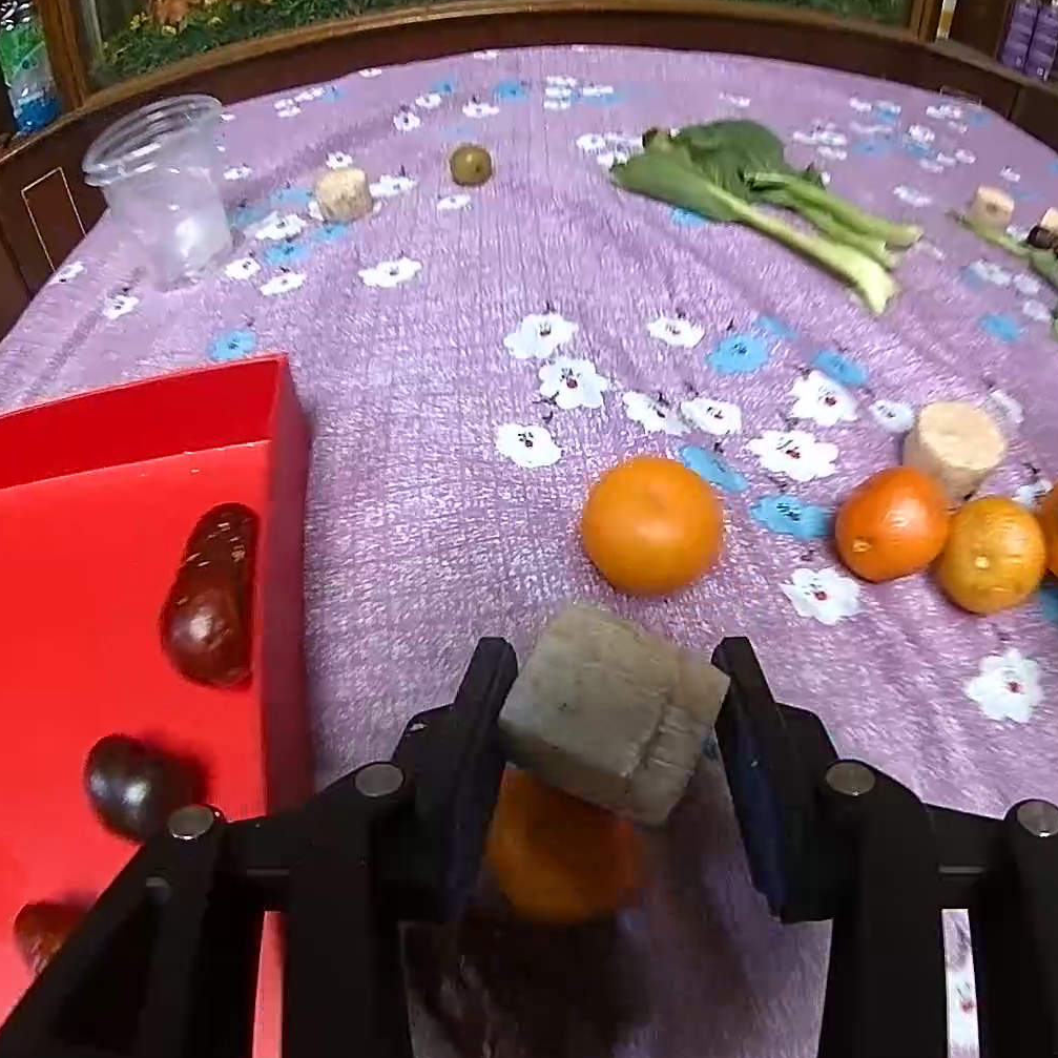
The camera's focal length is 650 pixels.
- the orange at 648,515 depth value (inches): 6
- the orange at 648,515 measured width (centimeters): 3
